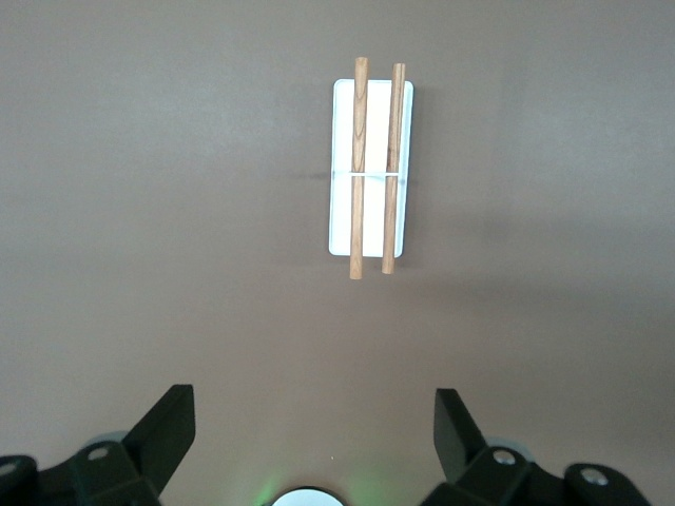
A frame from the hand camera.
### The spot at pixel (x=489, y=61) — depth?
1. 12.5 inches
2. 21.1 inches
2

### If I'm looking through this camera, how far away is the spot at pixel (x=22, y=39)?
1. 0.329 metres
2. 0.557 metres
2

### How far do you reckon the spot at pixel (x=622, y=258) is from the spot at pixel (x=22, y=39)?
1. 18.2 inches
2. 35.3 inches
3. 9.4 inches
2

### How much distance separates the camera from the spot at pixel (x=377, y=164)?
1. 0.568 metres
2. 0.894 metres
1

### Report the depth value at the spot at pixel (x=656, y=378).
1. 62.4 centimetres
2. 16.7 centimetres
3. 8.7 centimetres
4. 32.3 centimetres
1

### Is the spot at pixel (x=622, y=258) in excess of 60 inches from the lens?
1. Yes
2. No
2

